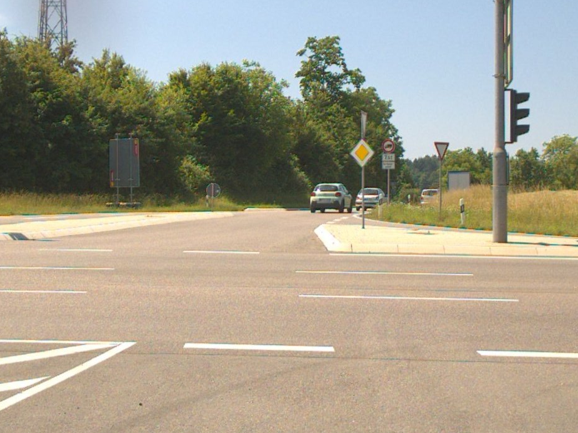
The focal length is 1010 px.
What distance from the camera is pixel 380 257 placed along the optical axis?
20.7 m

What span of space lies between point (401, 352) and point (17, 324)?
438 centimetres

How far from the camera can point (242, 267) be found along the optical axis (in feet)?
59.3

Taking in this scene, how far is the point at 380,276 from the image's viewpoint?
17.0 metres

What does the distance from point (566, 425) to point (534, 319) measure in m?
5.47

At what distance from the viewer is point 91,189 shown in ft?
214

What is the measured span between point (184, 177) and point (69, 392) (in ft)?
227

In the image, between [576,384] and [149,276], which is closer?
[576,384]

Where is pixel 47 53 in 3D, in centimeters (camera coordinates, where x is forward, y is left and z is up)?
(6490, 1575, 1013)

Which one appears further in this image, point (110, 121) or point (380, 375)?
point (110, 121)

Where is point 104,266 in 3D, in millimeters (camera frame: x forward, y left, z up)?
(18002, 3313, -856)

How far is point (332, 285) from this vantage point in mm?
15647

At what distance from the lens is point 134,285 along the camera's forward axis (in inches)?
596

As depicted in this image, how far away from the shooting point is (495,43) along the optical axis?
23287mm

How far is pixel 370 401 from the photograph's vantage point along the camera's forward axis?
24.5 ft

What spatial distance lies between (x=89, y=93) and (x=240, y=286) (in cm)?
5402

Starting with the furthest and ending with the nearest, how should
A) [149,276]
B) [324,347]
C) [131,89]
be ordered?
[131,89] → [149,276] → [324,347]

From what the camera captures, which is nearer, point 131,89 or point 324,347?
point 324,347

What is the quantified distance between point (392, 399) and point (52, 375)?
2.79 m

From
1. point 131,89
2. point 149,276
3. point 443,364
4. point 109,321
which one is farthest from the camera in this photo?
point 131,89

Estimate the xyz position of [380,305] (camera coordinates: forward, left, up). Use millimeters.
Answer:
(13440, -1204, -1120)

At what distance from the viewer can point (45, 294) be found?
542 inches

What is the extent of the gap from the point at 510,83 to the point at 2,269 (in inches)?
493
